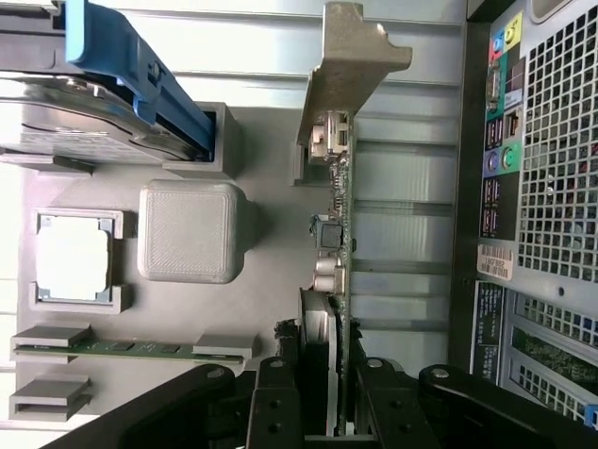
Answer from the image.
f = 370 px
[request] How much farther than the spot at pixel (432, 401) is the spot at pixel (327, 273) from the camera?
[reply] ~51 mm
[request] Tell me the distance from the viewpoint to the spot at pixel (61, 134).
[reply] ~142 mm
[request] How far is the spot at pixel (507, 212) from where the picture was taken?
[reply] ~202 mm
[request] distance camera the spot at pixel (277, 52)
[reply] ~244 mm
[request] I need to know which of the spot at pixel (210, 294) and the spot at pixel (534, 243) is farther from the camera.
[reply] the spot at pixel (210, 294)
